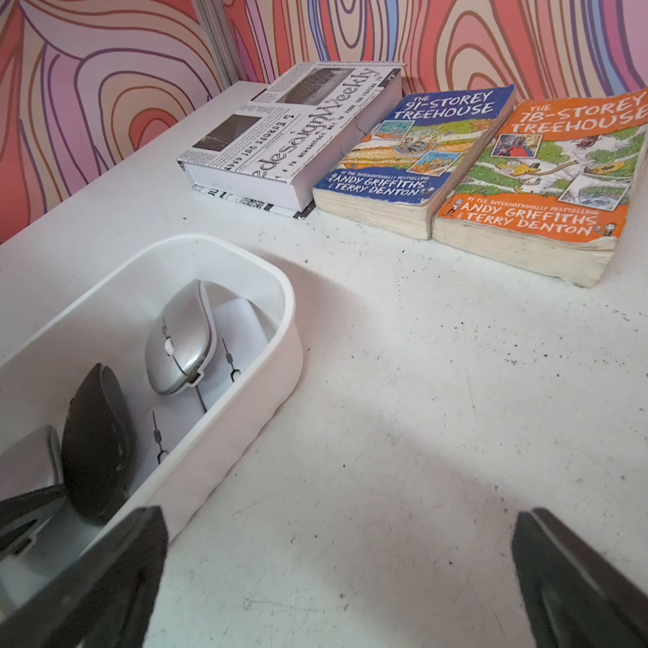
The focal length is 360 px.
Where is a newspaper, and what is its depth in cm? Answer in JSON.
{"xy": [268, 140], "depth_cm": 41.6}
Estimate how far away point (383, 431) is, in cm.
23.5
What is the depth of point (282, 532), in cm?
21.2
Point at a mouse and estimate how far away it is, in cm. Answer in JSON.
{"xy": [182, 338], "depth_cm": 24.3}
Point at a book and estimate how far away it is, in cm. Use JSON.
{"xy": [534, 210], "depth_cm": 28.2}
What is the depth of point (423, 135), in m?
0.381
